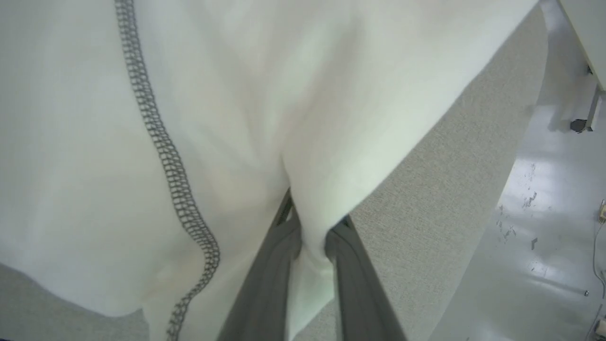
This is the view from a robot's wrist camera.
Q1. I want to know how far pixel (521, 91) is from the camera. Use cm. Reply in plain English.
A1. That's 23.0 cm.

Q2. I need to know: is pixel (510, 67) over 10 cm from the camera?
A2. yes

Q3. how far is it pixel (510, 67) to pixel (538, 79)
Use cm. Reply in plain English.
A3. Looks like 5.8 cm.

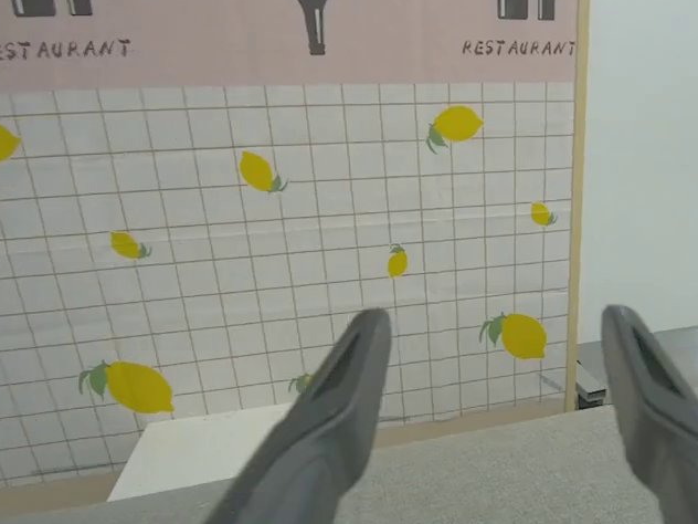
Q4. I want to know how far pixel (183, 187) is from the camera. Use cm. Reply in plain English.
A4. That's 81.4 cm.

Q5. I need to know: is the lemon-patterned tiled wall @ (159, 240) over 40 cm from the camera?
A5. yes

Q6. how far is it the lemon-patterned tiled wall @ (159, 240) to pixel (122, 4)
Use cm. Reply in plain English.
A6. Looks like 29.9 cm.

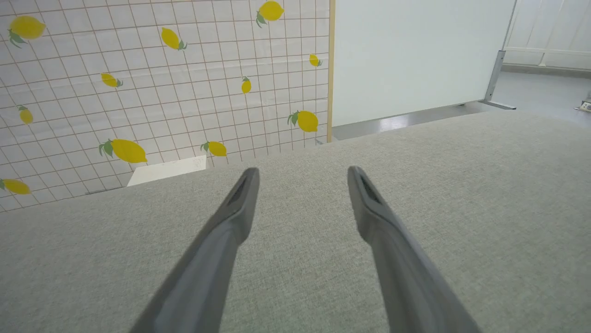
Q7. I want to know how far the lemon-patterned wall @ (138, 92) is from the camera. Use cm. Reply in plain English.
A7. That's 64.7 cm.

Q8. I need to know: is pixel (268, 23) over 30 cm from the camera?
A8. yes

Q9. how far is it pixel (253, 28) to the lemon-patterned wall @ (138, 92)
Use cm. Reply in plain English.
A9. Looks like 38.1 cm.

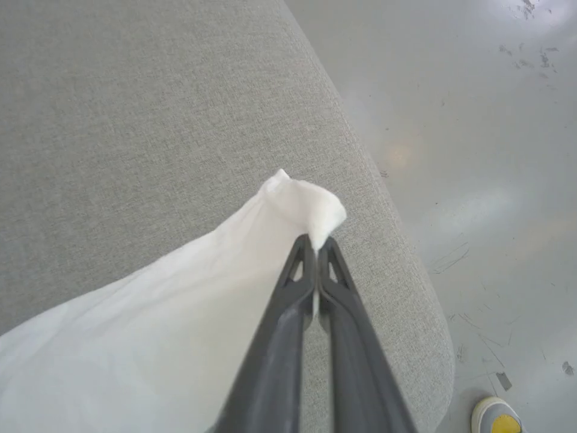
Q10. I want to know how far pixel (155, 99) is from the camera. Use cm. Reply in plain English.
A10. That's 23.1 cm.

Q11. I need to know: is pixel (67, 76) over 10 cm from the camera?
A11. yes

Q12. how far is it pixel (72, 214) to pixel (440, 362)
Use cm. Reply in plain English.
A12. Looks like 28.5 cm.

